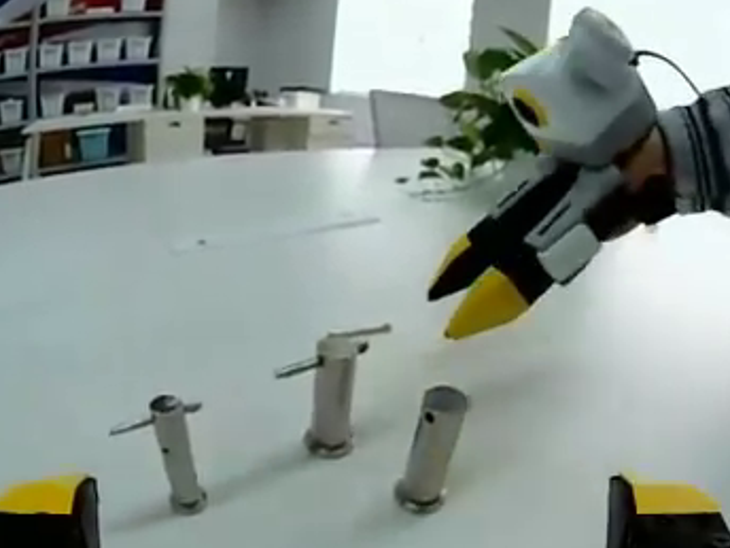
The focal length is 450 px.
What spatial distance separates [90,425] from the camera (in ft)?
0.700

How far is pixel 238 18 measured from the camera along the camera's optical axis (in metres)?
4.911

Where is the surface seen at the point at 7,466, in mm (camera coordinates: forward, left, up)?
(168, 191, -103)

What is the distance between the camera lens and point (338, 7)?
4128 mm

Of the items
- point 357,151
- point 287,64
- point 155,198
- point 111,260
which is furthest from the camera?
point 287,64

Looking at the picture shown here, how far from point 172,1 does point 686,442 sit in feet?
19.076

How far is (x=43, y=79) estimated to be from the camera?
3.554 metres

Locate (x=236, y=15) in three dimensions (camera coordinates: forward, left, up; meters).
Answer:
(4.896, 1.588, 3.301)

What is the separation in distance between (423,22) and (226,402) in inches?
149.91

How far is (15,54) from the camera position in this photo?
3266 mm

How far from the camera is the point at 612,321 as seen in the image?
0.409 meters

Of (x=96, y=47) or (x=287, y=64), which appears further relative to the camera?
(x=287, y=64)

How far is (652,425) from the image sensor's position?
0.259 m

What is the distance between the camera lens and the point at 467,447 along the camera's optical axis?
240 mm

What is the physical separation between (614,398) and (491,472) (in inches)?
5.36

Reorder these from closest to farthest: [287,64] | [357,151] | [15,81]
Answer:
[357,151] < [15,81] < [287,64]

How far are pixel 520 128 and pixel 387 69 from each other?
10.976ft

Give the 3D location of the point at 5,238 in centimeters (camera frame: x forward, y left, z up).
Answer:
(45.4, 47.3, 5.1)

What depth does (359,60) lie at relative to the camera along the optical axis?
4.023 meters

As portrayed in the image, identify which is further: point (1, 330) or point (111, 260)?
point (111, 260)

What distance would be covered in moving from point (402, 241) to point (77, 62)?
4.915 m

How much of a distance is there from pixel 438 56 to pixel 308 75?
1920 mm

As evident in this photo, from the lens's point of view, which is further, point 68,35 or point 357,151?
point 68,35
